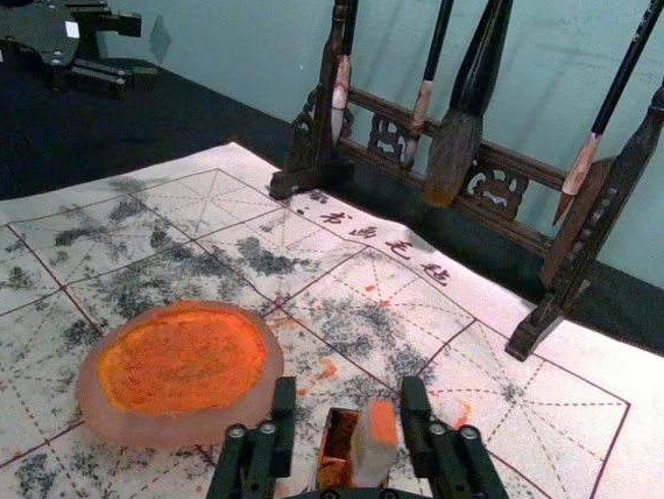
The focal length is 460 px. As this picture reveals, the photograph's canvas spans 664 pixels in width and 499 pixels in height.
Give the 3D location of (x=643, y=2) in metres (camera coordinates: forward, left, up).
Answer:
(0.339, -0.231, 0.183)

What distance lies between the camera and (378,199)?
454mm

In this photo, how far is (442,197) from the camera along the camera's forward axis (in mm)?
331

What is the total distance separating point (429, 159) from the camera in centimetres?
32.3

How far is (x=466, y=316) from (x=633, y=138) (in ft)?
0.482

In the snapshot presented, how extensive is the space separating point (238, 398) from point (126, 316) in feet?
0.341

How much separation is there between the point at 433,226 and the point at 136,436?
0.301 meters

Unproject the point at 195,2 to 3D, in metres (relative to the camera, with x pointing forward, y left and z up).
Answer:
(0.676, 0.204, 0.367)

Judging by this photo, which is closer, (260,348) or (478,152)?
(260,348)

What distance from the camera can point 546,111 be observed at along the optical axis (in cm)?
40.4

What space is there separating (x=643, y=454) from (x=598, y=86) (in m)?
0.280

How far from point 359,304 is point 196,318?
109 millimetres

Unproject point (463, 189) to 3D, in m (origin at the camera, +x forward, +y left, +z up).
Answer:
(0.341, -0.097, 0.045)

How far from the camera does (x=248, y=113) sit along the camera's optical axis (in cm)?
63.1

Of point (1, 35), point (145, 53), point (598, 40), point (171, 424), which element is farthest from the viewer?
point (145, 53)

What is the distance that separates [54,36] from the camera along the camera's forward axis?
32.8cm

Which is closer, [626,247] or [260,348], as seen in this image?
[260,348]

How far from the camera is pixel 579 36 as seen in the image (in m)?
0.371

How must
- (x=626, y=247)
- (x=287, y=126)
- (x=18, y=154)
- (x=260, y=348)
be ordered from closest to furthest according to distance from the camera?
1. (x=260, y=348)
2. (x=626, y=247)
3. (x=18, y=154)
4. (x=287, y=126)

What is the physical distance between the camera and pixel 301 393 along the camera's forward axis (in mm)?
254

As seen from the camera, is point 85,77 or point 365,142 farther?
point 365,142

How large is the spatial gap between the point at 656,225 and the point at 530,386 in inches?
7.97

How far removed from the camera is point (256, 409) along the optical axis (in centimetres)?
22.8
